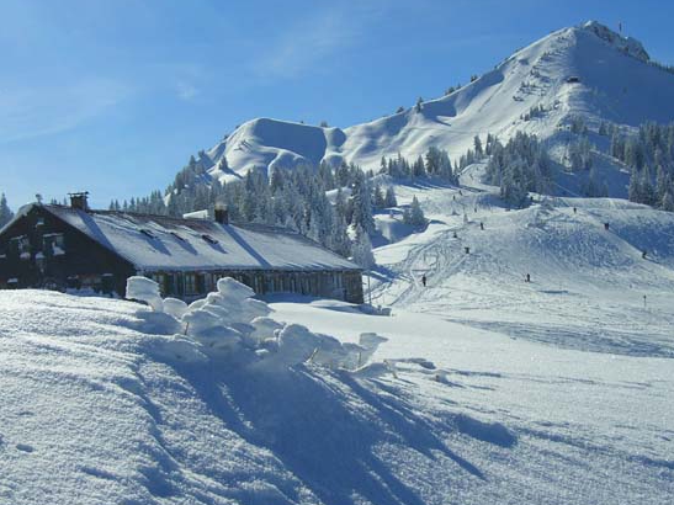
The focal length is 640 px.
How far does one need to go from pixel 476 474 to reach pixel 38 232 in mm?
31041

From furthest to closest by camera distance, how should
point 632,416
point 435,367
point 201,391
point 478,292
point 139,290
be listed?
1. point 478,292
2. point 435,367
3. point 632,416
4. point 139,290
5. point 201,391

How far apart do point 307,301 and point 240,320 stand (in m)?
26.8

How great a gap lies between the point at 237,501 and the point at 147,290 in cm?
366

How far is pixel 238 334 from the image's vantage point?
7.13m

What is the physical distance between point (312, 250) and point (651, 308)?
2783cm

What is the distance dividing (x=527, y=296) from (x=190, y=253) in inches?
1307

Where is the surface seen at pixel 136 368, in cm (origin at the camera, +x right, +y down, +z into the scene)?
(-194, 113, 621)

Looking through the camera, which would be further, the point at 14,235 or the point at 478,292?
the point at 478,292

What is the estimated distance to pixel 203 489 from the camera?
4910 mm

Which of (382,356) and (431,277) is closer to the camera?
(382,356)

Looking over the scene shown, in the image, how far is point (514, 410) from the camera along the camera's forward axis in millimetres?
8526

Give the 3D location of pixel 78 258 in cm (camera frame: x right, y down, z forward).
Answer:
(-1268, 27, 3144)

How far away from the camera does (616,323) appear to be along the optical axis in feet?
138

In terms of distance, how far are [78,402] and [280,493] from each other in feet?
6.04

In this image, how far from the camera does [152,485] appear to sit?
4719 mm

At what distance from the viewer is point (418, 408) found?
7687mm

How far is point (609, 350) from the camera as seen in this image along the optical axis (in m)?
30.8

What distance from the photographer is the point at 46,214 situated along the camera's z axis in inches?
1261

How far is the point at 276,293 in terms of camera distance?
35.7 meters

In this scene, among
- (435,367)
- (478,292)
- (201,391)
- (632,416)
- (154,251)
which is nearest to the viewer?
(201,391)

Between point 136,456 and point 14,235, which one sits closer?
point 136,456

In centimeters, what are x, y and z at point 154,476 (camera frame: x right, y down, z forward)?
(-137, 168, 482)
